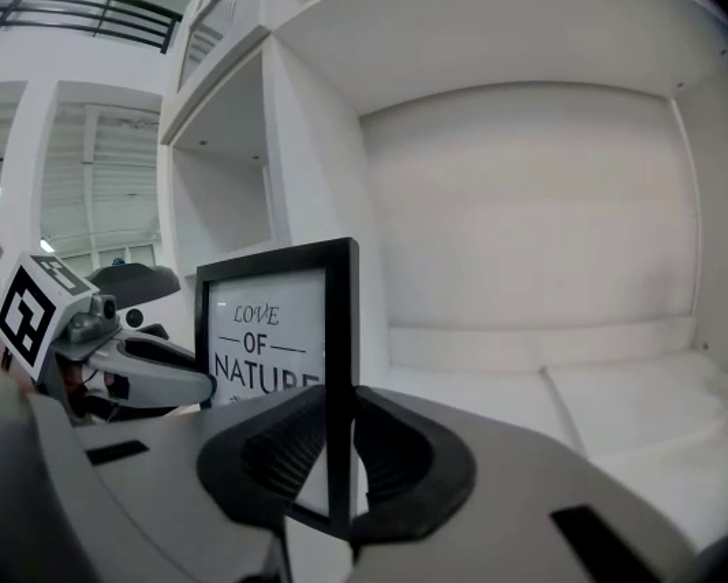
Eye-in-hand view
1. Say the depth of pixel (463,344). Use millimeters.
roughly 359 millimeters
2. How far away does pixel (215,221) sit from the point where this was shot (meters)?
roughly 0.335 meters
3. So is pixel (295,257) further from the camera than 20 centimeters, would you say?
no
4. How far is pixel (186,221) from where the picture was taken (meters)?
roughly 0.281 meters
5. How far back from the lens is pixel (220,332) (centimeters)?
roughly 13.1 centimeters
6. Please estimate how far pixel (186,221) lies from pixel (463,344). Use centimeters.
roughly 55.0 centimeters
